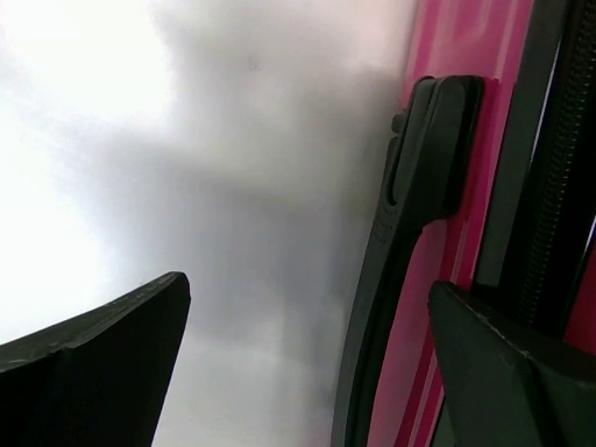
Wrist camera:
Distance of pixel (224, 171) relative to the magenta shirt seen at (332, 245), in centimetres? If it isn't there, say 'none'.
none

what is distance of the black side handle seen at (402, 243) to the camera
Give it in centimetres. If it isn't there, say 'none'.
13.5 cm.

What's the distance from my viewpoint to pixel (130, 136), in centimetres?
19.8 cm.

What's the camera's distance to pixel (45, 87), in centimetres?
18.7 cm.

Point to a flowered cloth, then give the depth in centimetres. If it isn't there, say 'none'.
none

